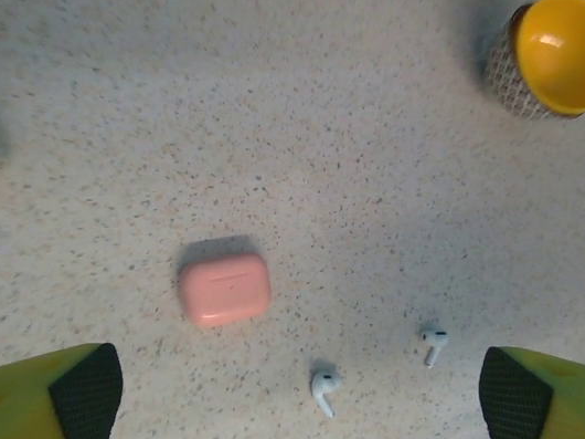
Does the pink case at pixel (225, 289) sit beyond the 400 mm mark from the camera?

nope

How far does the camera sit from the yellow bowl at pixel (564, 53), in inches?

16.5

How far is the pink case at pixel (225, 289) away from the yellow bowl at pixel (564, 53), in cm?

40.1

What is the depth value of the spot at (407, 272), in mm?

367

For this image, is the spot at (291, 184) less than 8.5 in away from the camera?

nope

